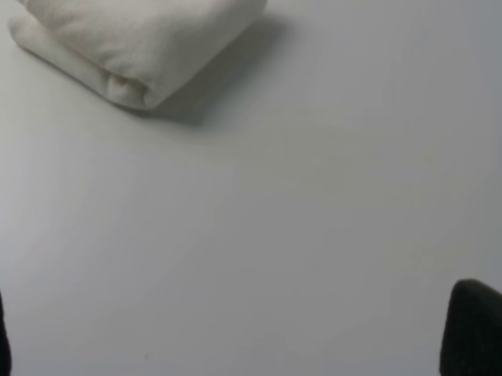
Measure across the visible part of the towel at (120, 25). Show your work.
True size ≈ 18.6 cm
Opposite edges: (20, 2), (222, 49)
Size in the image = √((222 - 20)² + (49 - 2)²) = 207 px
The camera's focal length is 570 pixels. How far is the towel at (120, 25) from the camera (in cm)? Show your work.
Depth = focal length · true size / size in the image = 570 · 18.6 / 207 = 51.2 cm
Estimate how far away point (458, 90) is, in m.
0.505
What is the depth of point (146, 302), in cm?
41.0
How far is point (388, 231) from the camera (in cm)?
43.4
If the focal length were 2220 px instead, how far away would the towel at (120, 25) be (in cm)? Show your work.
Depth = focal length · true size / size in the image = 2220 · 18.6 / 207 = 199.5 cm
